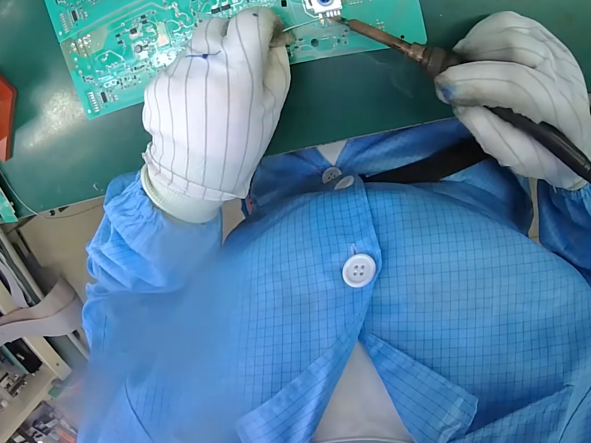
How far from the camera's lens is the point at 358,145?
31.0 centimetres

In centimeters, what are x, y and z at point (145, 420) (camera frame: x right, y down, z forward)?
(-8.8, 13.3, 17.6)

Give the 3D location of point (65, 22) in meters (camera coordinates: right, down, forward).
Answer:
(-0.192, -0.175, 0.205)

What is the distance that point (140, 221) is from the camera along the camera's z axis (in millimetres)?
218

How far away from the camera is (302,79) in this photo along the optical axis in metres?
0.248

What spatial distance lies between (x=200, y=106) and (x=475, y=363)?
0.215m

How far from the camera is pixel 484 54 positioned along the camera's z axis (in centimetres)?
14.8

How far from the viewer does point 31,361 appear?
90.6 cm

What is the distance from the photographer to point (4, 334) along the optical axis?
0.773 metres

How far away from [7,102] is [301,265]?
0.413 metres

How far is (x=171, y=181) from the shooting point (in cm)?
19.9

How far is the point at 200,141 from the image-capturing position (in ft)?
0.596

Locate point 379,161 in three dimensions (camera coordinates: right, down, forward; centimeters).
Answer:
(7.8, -5.3, 30.0)

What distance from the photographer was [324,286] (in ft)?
0.647

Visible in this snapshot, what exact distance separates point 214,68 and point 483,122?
0.505 feet
